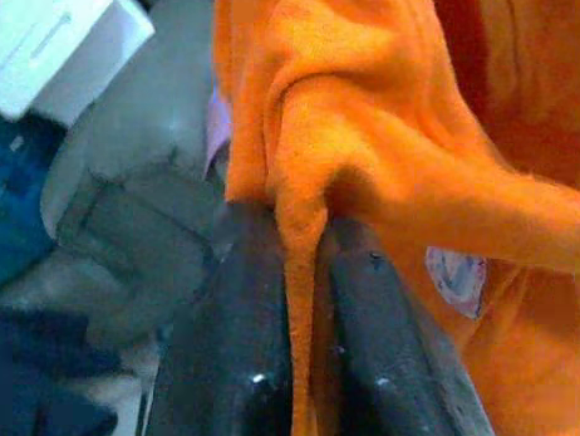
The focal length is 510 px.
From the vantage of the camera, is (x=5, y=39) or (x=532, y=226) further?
(x=5, y=39)

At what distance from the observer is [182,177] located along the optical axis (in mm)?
880

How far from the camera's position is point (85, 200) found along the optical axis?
917 mm

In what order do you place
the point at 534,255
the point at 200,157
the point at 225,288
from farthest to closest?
1. the point at 200,157
2. the point at 534,255
3. the point at 225,288

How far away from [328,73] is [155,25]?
3.359 ft

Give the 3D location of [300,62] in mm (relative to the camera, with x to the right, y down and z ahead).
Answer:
(2, -27, 87)

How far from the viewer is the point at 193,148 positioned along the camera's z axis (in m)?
0.838

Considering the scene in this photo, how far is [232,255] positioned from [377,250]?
0.81 inches

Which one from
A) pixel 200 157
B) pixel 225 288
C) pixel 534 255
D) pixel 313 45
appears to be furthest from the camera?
pixel 200 157

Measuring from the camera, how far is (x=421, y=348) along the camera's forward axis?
0.208 ft

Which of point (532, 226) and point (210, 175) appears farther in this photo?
point (210, 175)

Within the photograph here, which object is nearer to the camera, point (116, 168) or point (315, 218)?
point (315, 218)

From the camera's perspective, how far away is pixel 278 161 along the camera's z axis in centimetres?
8.4

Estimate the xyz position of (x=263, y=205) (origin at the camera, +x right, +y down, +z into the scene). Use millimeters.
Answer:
(-4, -2, 81)

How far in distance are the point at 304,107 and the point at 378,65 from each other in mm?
17

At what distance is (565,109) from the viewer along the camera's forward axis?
17.4 centimetres

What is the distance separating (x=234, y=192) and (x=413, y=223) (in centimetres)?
3.4

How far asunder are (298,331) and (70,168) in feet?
3.038

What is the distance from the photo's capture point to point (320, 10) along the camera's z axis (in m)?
0.092

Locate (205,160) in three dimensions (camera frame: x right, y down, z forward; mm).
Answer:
(-144, -97, 850)

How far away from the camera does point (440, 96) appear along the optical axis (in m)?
0.105

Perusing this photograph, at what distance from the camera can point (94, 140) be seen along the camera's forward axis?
35.57 inches

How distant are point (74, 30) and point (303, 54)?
0.961 m
